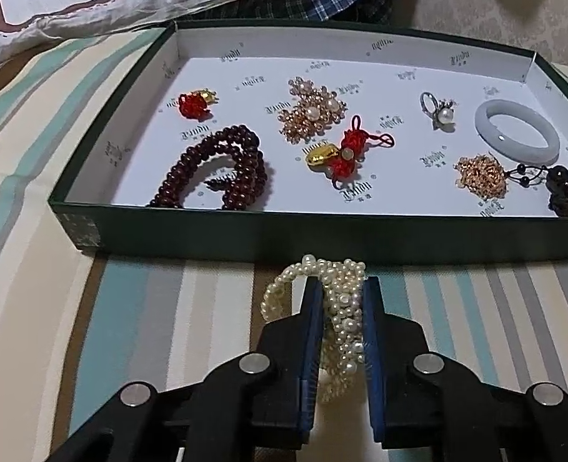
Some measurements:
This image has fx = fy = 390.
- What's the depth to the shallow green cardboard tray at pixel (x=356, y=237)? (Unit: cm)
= 15.4
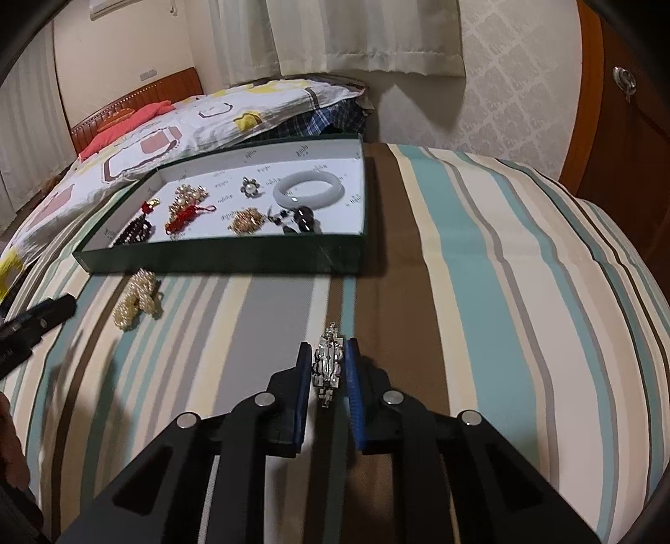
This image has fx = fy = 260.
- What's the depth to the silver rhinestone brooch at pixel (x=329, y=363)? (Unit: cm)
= 12.0
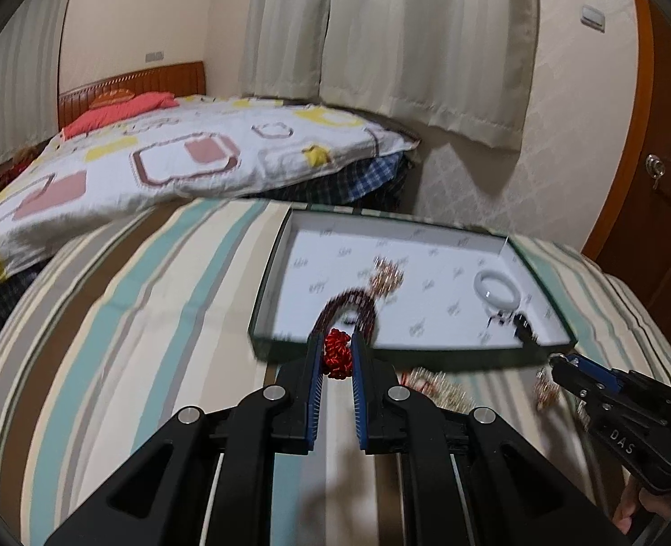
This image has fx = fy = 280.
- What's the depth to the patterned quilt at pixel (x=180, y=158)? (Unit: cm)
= 51.7
